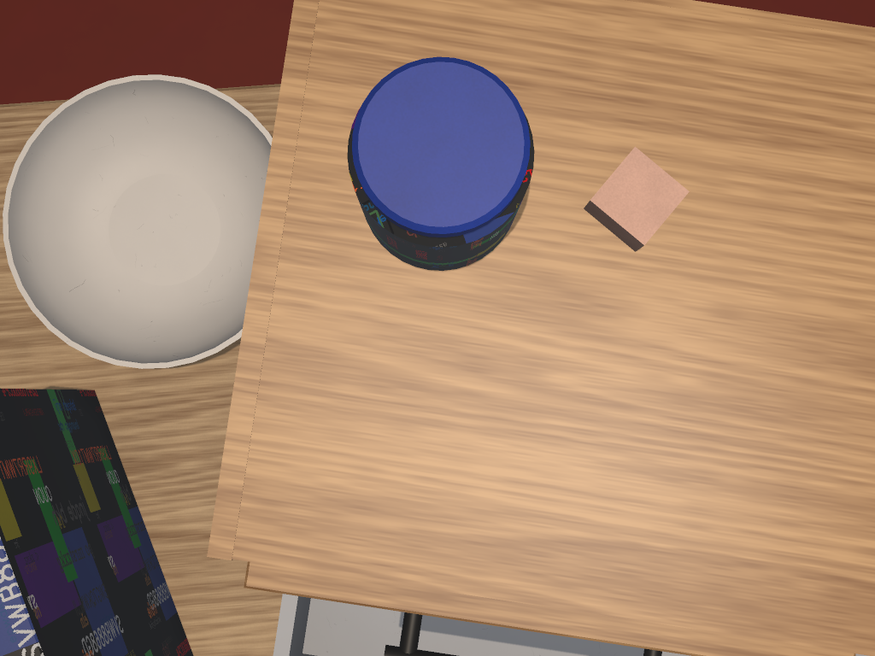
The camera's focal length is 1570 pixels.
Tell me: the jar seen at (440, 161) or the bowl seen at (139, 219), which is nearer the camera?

jar

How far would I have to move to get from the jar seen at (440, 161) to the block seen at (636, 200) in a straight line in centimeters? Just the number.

12.0

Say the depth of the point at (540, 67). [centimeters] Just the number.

61.4

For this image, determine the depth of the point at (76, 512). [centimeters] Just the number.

77.1

